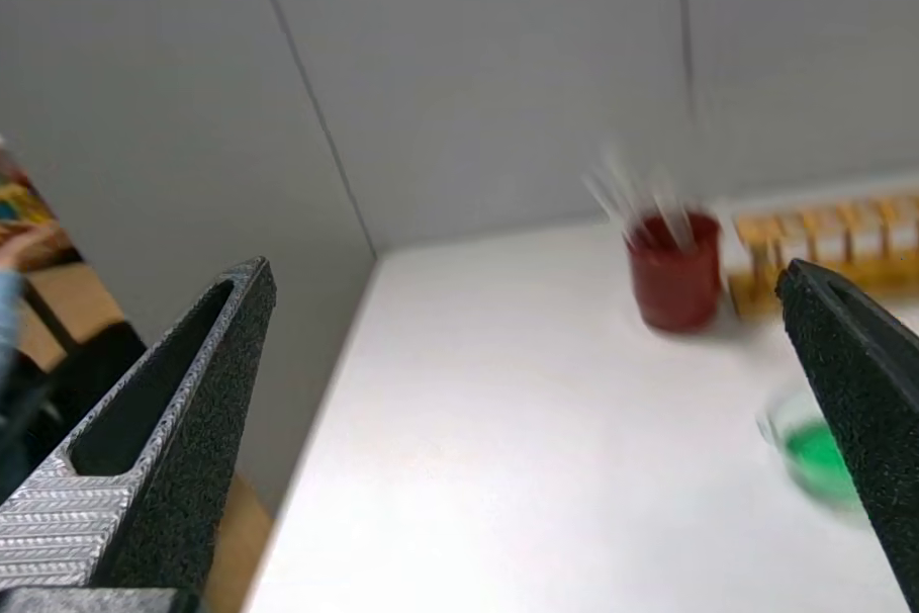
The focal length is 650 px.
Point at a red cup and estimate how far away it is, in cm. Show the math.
Location: (675, 276)
Edges: (631, 273), (719, 270)
Apparent size = √((719 - 631)² + (273 - 270)²) = 88 px
Real size ≈ 7.3 cm
Distance from the camera = focal length × real size / apparent size = 650 × 7.3 / 88 = 53.9 cm
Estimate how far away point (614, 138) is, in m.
0.725
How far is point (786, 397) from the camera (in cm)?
49.1
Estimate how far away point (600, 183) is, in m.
0.764
